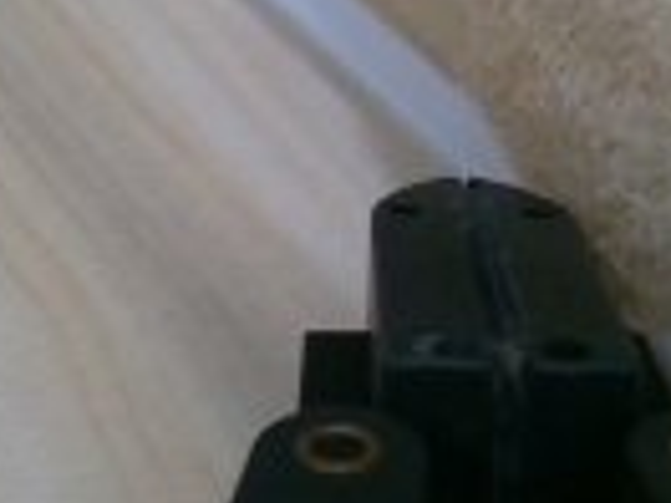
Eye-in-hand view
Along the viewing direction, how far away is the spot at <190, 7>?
The camera is 5.3 in from the spot at <190, 7>.
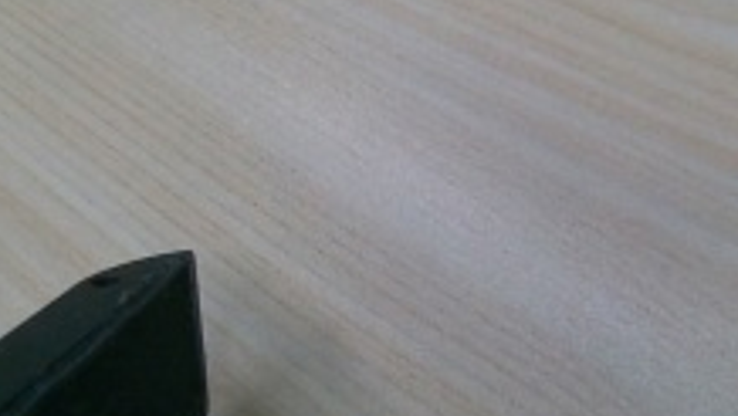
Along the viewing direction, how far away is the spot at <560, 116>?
The camera is 4.6 in from the spot at <560, 116>.
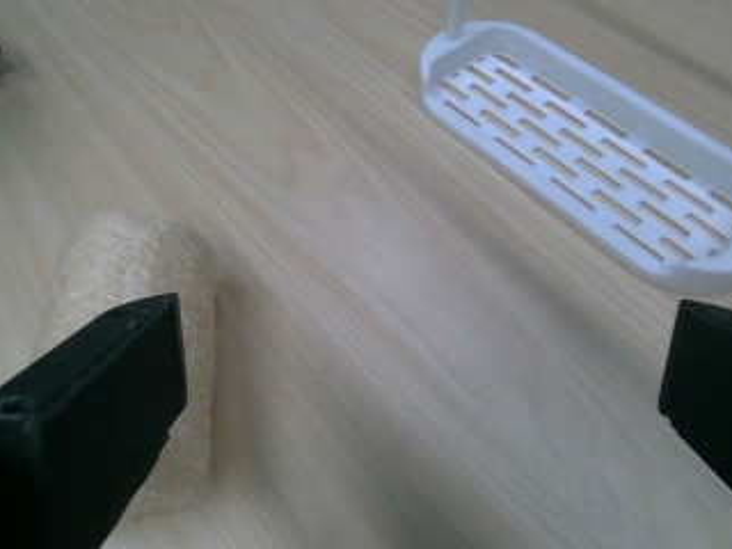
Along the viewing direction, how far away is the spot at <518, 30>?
The camera is 9.4 in from the spot at <518, 30>.
